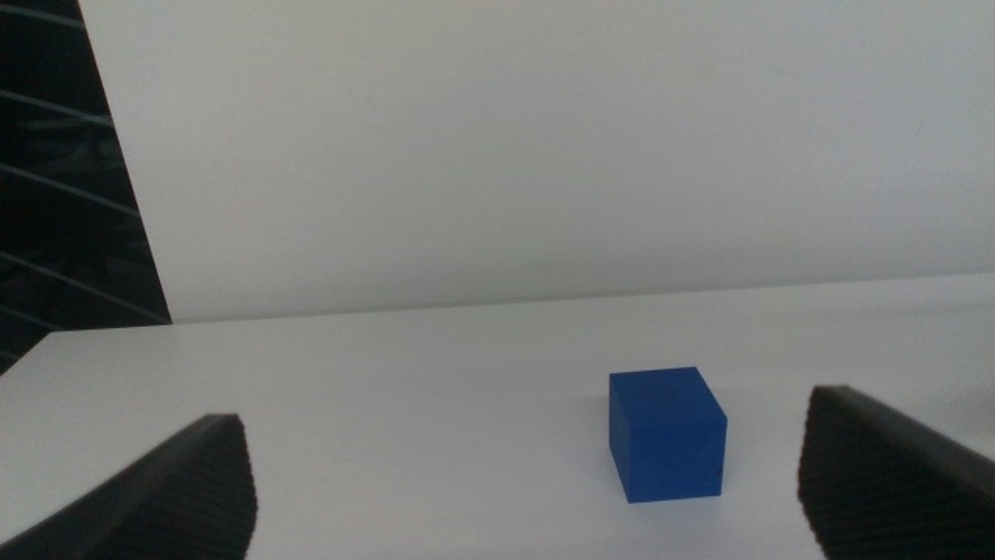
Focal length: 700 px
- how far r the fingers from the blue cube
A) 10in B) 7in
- A
